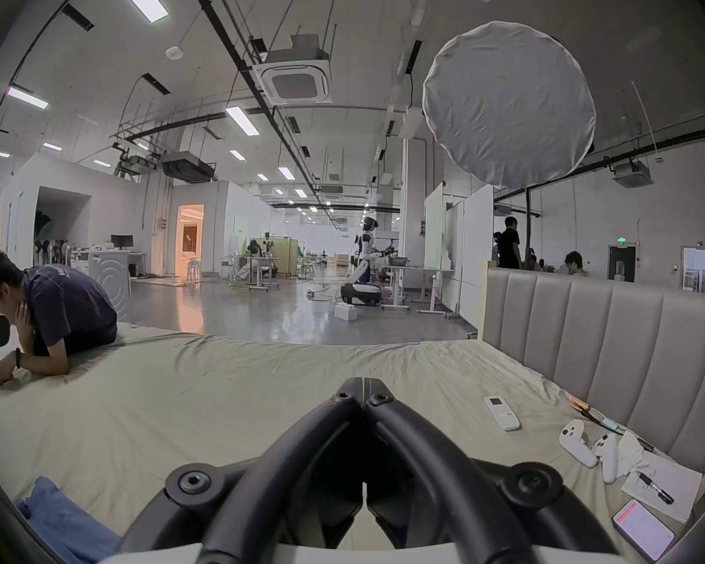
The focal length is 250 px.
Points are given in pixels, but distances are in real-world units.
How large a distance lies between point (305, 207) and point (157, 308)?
16.902ft

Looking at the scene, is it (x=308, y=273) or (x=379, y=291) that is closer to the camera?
(x=379, y=291)

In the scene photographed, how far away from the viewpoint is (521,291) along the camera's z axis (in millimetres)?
768

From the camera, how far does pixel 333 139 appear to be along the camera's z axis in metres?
6.742

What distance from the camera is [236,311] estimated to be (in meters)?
3.485

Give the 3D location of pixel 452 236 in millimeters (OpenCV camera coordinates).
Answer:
(1630, -740, 3751)

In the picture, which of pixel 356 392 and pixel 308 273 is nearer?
pixel 356 392

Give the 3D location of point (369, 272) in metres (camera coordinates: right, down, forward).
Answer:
(0.304, -0.172, 4.429)

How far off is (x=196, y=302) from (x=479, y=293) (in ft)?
14.476

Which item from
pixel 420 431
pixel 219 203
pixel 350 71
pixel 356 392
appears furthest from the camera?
pixel 219 203

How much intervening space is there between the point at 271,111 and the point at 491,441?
571.8 cm

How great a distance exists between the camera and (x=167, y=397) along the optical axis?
1.578ft

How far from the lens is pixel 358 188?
25.166 feet

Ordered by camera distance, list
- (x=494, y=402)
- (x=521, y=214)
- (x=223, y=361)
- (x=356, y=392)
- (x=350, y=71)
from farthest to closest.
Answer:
1. (x=521, y=214)
2. (x=350, y=71)
3. (x=223, y=361)
4. (x=494, y=402)
5. (x=356, y=392)

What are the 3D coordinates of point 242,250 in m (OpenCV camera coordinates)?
(-3.400, -0.959, 7.120)

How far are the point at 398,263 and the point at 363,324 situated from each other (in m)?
1.502

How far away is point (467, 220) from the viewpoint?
10.131 feet

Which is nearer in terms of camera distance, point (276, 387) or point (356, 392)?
point (356, 392)

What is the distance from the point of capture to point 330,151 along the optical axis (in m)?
7.318

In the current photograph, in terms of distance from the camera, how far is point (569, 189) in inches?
196.38

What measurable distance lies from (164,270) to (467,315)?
7.880 meters

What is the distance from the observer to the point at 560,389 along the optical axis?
51.5cm

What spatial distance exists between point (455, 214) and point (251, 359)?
3.725m
